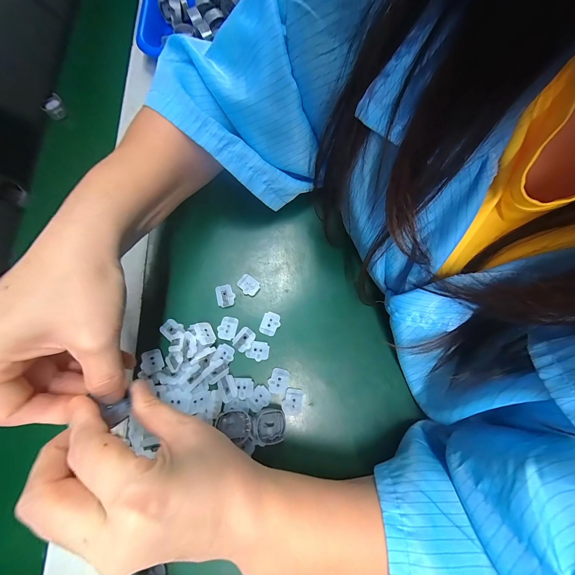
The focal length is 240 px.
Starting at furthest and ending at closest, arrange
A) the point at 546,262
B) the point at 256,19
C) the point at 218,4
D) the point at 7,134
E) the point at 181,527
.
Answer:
the point at 7,134, the point at 218,4, the point at 256,19, the point at 546,262, the point at 181,527

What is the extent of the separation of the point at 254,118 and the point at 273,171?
0.137 feet

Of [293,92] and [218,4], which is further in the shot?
[218,4]

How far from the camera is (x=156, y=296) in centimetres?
25.8

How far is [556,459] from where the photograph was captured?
0.119 m

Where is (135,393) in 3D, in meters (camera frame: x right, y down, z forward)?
(-0.102, 0.072, 0.163)

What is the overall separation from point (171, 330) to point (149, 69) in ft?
1.109

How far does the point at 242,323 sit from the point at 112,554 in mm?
156

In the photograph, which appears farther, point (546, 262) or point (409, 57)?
point (546, 262)

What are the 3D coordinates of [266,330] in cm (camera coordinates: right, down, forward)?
(-2.0, 4.1, 23.0)

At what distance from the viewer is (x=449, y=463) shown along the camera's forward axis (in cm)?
16.4

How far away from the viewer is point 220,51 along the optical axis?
0.671 feet

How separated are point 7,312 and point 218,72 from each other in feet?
0.708

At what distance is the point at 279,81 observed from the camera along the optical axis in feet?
0.583

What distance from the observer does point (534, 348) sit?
0.415ft

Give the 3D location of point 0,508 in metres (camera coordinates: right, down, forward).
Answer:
(-0.295, 0.228, 0.248)

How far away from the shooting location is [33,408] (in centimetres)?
13.3

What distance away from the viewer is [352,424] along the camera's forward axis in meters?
0.216

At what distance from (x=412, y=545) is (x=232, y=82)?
33.6cm

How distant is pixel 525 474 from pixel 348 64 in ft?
0.854

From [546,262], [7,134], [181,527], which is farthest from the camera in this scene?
[7,134]

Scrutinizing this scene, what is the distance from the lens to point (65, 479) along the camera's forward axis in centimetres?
11.6
